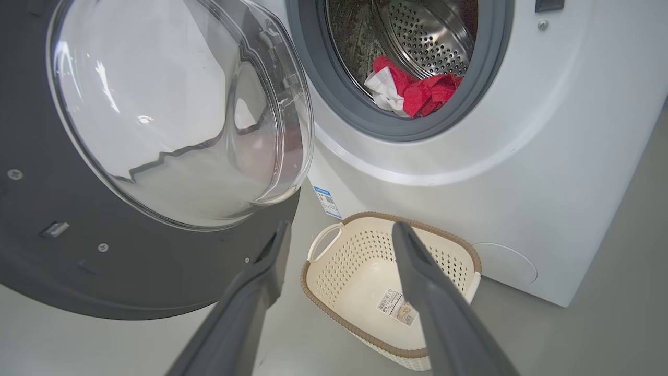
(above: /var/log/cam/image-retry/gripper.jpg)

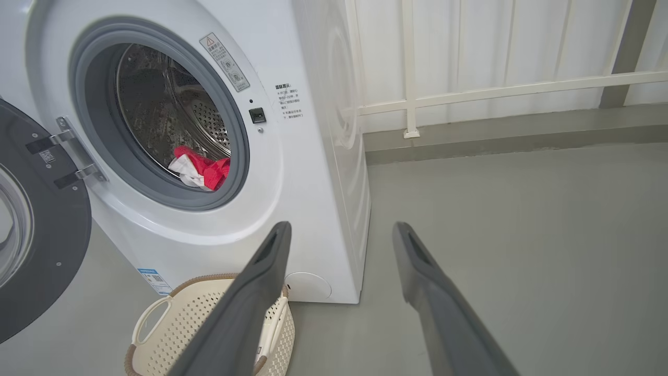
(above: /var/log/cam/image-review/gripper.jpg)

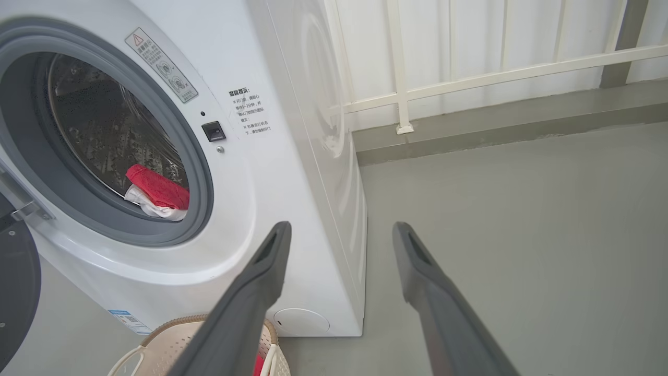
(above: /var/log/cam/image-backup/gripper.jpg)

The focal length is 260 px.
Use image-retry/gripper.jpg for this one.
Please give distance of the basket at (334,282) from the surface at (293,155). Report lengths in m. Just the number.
0.333
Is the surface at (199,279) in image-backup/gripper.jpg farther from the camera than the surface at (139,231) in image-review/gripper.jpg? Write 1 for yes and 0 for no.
0
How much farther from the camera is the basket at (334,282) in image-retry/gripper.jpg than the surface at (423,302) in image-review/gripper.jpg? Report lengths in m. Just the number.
0.502
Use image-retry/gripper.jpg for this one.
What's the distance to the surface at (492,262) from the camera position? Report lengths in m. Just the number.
0.447
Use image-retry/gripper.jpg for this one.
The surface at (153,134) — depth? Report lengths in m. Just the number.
0.213
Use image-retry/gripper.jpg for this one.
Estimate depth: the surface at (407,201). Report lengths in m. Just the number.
0.492
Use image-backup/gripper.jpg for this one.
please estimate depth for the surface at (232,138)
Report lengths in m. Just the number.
0.294
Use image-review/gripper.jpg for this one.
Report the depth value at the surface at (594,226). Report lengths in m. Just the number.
0.641
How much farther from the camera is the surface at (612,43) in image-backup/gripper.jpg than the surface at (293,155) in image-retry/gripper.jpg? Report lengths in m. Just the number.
0.528
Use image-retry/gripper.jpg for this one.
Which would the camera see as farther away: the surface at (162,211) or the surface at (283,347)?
surface at (283,347)
